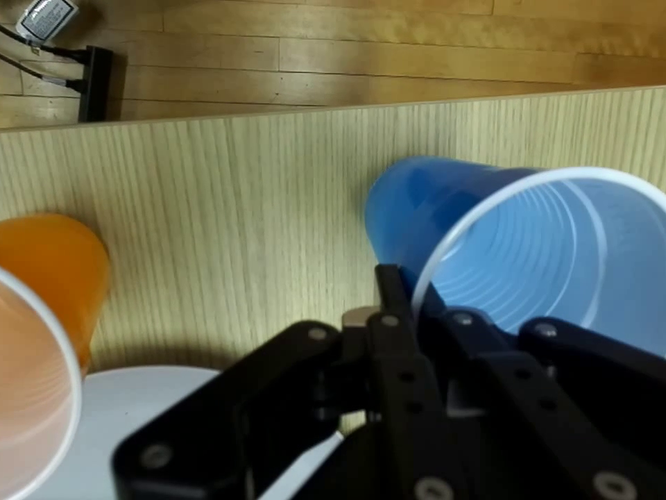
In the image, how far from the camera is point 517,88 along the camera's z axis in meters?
1.024

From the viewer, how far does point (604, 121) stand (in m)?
0.286

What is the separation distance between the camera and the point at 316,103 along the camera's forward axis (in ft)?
3.153

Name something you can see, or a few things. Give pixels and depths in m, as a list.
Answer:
- blue plastic cup (558, 256): 0.210 m
- grey plate (130, 400): 0.275 m
- orange cup (60, 267): 0.177 m

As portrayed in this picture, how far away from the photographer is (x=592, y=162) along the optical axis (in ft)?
0.956

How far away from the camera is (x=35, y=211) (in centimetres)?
24.3

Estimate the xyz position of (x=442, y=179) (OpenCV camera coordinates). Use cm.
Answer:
(4.0, -2.6, 18.7)

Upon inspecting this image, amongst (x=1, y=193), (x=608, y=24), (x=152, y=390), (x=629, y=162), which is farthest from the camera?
(x=608, y=24)

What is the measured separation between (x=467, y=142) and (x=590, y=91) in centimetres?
7.2

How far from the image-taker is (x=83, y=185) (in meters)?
0.244

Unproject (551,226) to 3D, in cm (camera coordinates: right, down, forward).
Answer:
(8.9, -1.0, 21.2)

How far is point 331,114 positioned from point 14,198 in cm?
16.1

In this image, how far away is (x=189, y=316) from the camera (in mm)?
272

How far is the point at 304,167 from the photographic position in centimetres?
26.2

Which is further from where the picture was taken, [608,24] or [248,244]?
[608,24]

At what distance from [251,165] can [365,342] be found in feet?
0.514

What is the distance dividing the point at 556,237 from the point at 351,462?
0.519 feet

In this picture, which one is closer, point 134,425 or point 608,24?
point 134,425
